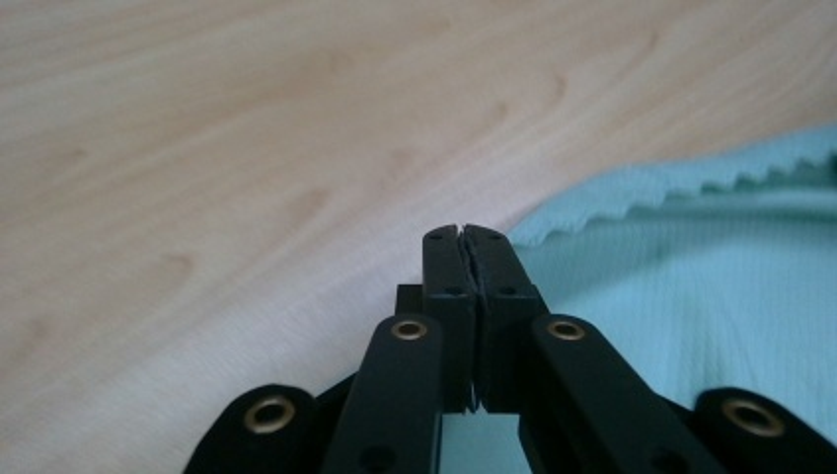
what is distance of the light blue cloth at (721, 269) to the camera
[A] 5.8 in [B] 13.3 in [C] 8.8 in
A
